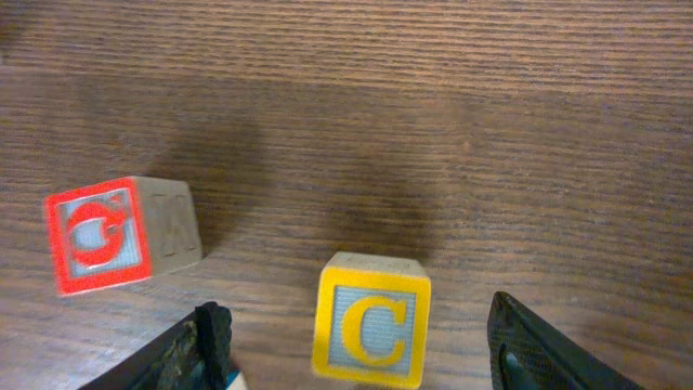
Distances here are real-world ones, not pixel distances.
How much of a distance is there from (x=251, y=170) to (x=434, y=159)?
6.8cm

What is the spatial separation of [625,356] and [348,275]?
0.338 ft

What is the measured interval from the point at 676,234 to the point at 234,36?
17.4cm

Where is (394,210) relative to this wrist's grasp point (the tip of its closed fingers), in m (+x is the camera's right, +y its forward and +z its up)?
(0.019, 0.033, 0.028)

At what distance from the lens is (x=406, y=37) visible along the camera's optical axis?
0.428 feet

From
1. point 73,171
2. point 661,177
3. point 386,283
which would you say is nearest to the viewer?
point 386,283

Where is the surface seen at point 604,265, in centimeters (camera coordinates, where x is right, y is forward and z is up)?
(9.0, 12.1, -2.4)

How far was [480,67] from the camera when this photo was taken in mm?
128

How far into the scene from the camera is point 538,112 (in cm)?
12.4

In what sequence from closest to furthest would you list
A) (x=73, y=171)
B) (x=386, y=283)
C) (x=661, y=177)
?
1. (x=386, y=283)
2. (x=661, y=177)
3. (x=73, y=171)

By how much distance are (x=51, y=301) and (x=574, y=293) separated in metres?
0.198

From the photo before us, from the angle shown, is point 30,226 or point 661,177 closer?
point 661,177

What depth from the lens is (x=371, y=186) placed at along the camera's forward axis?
0.129 meters

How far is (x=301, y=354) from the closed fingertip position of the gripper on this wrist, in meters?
0.045

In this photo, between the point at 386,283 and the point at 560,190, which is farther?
the point at 560,190

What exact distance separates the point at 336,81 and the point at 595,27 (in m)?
0.094

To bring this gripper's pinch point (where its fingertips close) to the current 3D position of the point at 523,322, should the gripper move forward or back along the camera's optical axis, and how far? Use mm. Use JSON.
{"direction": "back", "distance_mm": 17}

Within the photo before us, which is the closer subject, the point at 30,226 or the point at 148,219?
the point at 148,219

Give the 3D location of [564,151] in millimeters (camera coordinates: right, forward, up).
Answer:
(77, 123, 16)

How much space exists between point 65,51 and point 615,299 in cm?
23.0

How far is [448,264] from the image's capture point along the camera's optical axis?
0.126 metres

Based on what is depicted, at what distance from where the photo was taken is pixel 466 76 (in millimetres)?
127

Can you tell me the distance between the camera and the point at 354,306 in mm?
95

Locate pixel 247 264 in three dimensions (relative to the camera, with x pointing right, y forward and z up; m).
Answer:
(-0.037, 0.132, -0.026)

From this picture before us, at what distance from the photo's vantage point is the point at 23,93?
0.144m

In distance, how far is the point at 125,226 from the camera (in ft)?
0.341

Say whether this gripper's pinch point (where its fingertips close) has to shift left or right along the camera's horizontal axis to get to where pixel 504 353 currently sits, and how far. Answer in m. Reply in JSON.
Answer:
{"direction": "right", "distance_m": 0.040}
